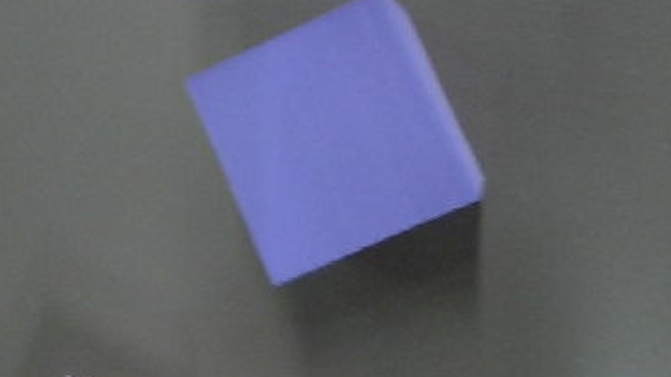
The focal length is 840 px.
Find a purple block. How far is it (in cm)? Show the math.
Location: (338, 142)
Edges: (228, 179), (442, 89)
Size in pixels = sqrt((442 - 228)**2 + (179 - 89)**2) = 232 px
Physical size ~ 6.3 cm
Distance from the camera = focal length * physical size / size in pixels = 840 * 6.3 / 232 = 22.8 cm
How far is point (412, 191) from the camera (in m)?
0.219
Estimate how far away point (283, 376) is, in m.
0.289
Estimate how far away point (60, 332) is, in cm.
30.1
